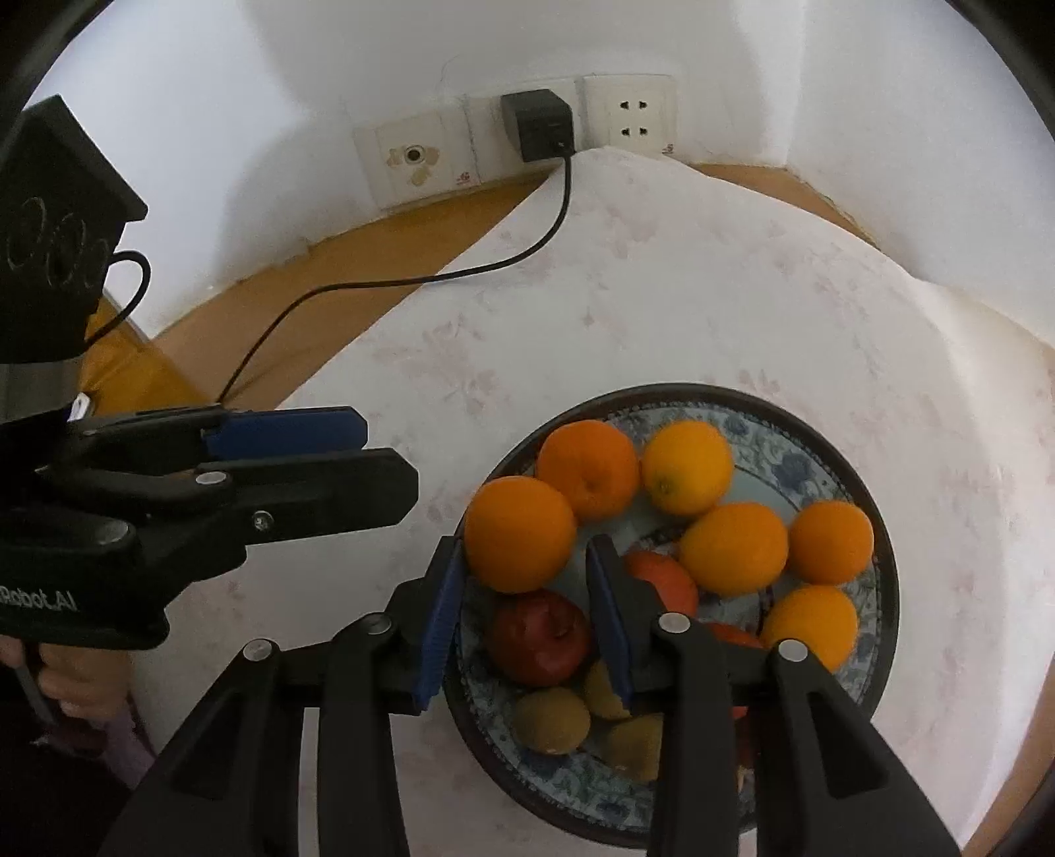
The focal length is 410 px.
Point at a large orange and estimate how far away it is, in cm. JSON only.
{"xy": [518, 522], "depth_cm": 11.4}
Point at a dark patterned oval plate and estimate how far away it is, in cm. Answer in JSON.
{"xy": [789, 468], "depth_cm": 14.4}
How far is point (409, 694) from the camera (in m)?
0.063
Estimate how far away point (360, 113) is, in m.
0.219
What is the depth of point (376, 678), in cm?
6.4
